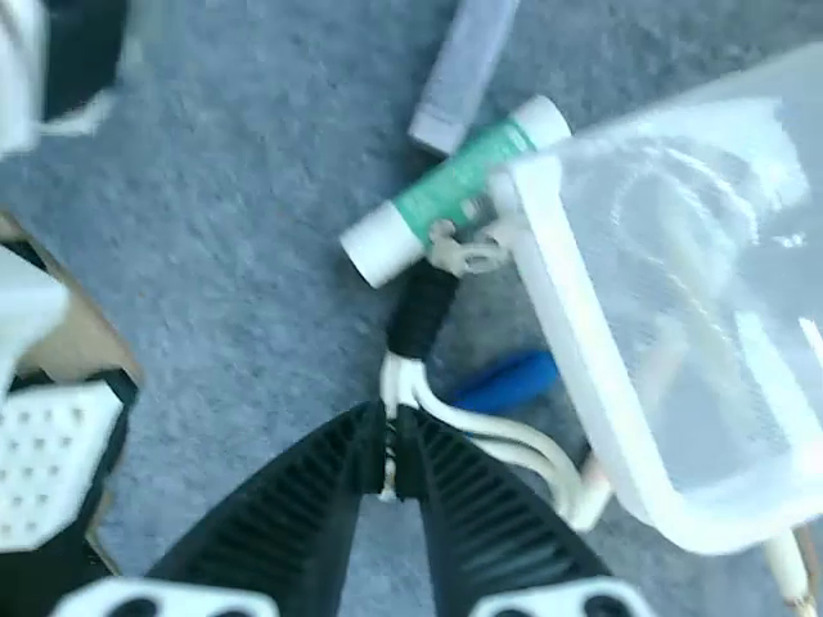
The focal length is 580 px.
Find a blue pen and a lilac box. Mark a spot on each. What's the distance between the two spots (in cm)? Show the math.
Blue pen: at (503, 382), depth ≈ 20.5 cm
Lilac box: at (463, 71), depth ≈ 19.3 cm
Offset in the image plane ≈ 10.6 cm
Depth offset = 20.5 - 19.3 = 1.2 cm
Total distance = sqrt(offset in the image plane^2 + depth offset^2) = sqrt(10.6^2 + 1.2^2) = 10.7 cm
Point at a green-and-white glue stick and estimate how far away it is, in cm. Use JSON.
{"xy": [452, 194], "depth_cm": 19.2}
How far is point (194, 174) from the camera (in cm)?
20.4
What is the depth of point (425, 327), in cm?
19.9
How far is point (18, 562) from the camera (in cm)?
19.7
